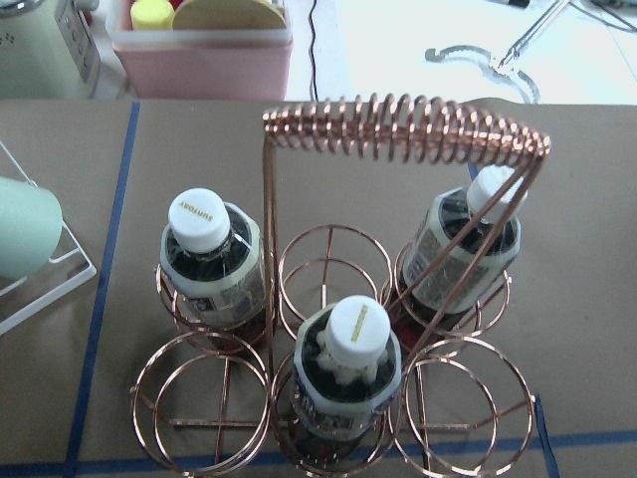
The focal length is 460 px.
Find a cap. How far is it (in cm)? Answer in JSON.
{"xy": [197, 214], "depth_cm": 24.4}
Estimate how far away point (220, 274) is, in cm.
26.9
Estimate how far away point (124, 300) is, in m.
0.441
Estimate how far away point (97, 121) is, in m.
0.544
